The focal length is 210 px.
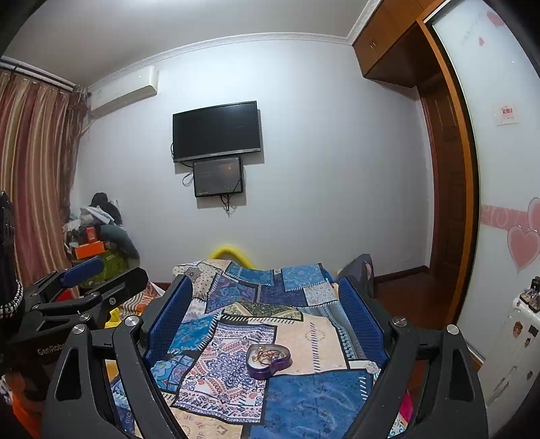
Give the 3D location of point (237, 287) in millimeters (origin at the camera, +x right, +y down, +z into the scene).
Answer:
(-114, 280, 880)

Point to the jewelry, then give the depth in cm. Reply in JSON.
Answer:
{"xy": [267, 355], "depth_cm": 40.1}

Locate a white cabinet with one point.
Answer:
(513,338)

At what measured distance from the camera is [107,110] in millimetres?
1537

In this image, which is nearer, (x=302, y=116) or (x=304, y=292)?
(x=304, y=292)

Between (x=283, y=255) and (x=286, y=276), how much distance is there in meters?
0.73

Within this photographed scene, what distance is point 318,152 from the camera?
63.27 inches

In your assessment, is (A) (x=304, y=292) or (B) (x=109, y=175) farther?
(B) (x=109, y=175)

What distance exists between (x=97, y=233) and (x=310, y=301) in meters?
1.69

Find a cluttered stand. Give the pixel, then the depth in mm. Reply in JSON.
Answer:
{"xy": [98, 236], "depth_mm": 1339}

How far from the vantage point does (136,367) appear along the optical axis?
0.04 meters

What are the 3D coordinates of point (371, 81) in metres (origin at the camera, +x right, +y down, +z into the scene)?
(1.062, -1.392, 1.488)

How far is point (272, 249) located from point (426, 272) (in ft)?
5.73

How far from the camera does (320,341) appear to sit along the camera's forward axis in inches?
17.61

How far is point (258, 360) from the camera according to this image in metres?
0.39

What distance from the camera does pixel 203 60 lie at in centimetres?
147.3

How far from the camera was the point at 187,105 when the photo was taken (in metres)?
1.55

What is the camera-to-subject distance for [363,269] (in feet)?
4.87

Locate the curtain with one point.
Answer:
(30, 176)

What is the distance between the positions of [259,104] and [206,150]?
0.60m
